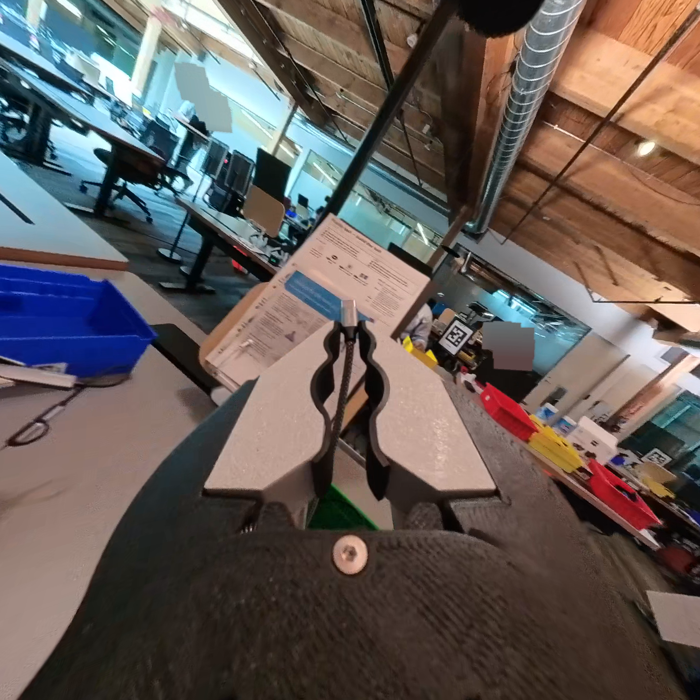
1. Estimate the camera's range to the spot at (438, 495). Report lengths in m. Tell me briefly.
Maybe 0.06 m.
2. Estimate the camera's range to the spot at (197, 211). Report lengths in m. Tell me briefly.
Maybe 2.10 m.
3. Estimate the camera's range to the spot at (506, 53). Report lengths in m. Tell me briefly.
Maybe 2.23 m.
